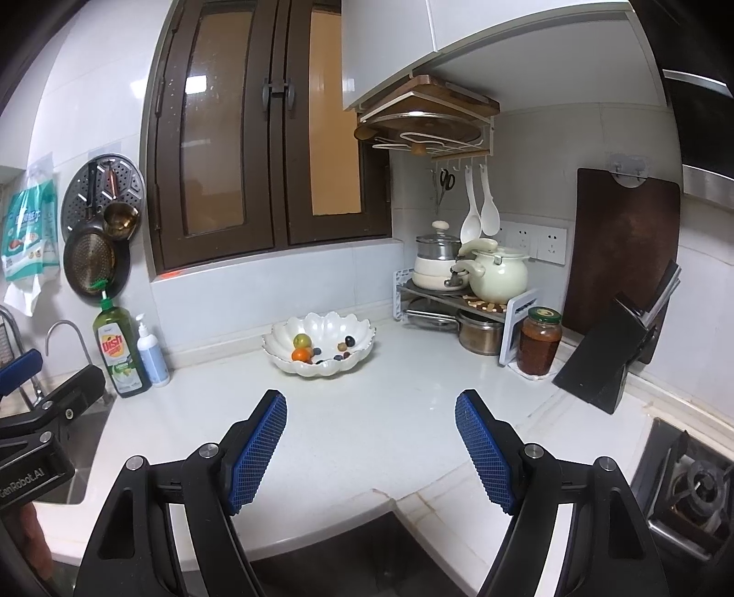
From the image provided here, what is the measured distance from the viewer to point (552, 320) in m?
0.527

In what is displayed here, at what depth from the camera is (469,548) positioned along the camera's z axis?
24.1 centimetres

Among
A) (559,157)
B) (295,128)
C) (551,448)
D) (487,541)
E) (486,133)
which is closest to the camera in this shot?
(487,541)

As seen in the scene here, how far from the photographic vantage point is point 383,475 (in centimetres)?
36.9

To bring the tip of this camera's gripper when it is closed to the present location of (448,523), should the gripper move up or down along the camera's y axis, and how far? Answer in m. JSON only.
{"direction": "down", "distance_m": 0.229}

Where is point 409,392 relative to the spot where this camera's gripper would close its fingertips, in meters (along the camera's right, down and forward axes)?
(0.077, 0.120, 0.433)

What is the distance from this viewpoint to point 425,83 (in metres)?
0.393

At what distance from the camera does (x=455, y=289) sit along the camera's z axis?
746mm

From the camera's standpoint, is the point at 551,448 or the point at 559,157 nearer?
the point at 551,448

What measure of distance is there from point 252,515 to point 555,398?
59.6 cm

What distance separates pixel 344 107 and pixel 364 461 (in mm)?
853

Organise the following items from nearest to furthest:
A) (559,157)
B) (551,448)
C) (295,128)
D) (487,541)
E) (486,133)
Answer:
1. (487,541)
2. (551,448)
3. (559,157)
4. (486,133)
5. (295,128)

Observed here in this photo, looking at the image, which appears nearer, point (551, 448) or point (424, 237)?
point (551, 448)

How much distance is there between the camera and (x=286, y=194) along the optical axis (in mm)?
739

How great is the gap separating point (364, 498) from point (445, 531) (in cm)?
12.1

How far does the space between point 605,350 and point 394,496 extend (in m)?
0.475

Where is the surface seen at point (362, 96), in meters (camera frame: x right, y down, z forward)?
(-0.021, -0.544, 0.546)

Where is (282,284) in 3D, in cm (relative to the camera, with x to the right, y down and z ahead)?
(-24.4, -8.6, 75.2)

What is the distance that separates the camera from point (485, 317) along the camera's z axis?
0.659 m

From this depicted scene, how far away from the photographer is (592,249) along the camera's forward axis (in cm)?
48.3

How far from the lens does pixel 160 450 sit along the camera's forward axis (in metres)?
0.372

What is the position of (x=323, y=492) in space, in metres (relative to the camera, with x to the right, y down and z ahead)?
(-0.067, 0.249, 0.339)

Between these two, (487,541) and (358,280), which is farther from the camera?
(358,280)

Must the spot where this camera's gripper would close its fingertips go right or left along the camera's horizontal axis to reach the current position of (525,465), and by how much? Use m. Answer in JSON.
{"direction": "right", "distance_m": 0.044}

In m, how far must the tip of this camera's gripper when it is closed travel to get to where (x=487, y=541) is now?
0.304

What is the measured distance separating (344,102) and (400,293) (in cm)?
60.9

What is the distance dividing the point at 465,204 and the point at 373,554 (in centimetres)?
80.4
